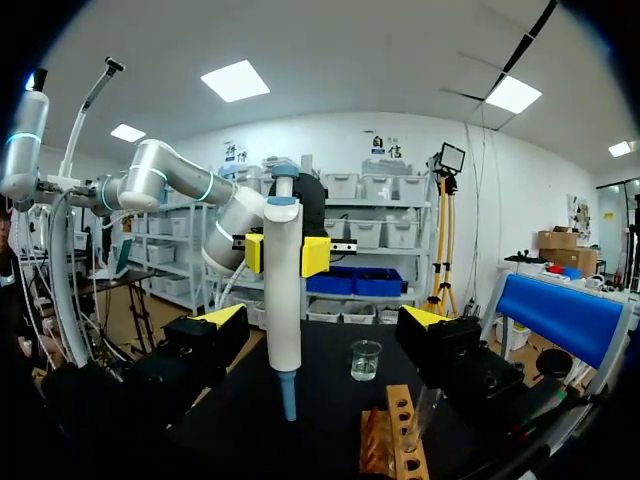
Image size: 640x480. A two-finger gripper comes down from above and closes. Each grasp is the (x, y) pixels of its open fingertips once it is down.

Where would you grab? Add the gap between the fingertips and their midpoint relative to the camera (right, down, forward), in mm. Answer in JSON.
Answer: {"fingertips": [[346, 355], [384, 358]], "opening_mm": 86, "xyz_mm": [91, 275, 407]}

